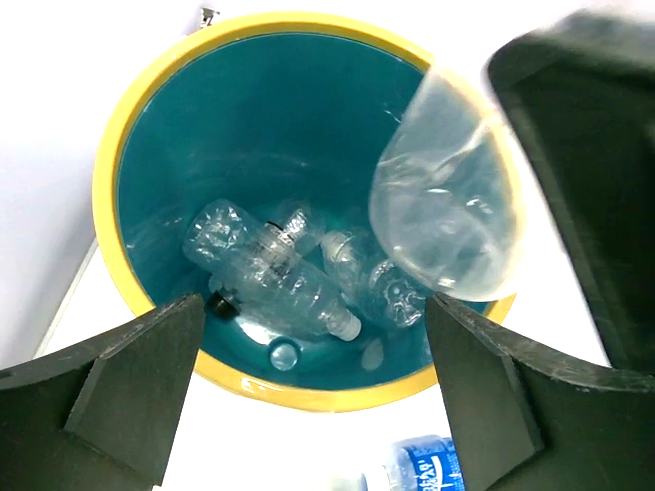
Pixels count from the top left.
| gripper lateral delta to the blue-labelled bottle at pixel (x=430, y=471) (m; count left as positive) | -0.103 |
